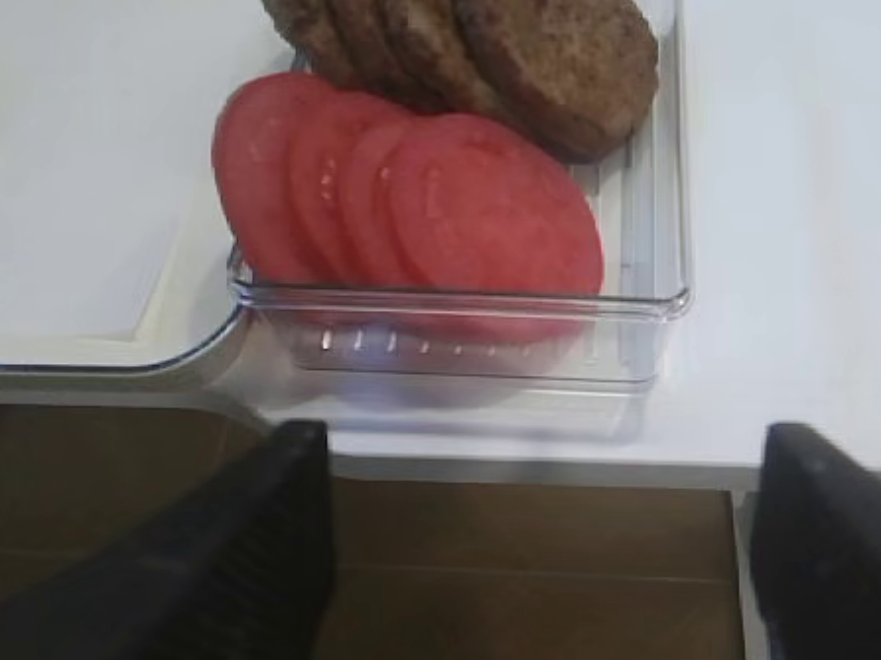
Along its longest axis, the tomato slices measures 12 centimetres.
